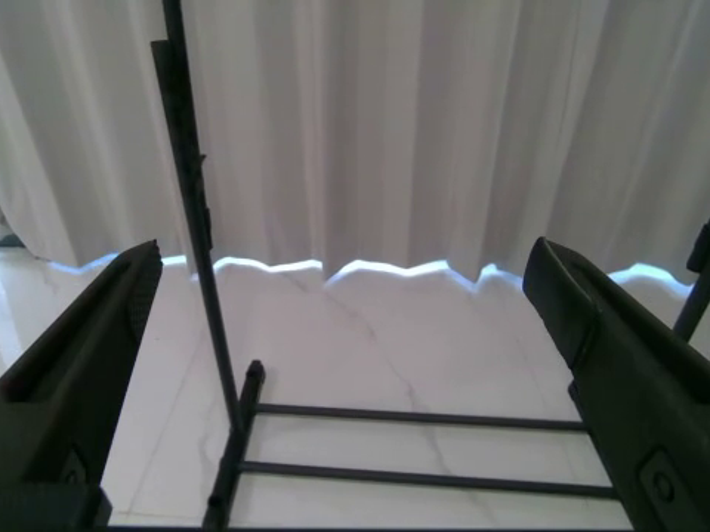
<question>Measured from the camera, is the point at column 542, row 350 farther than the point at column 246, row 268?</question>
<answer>No</answer>
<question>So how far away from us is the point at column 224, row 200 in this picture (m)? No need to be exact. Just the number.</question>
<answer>1.4</answer>
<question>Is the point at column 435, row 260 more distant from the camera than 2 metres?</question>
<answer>No</answer>
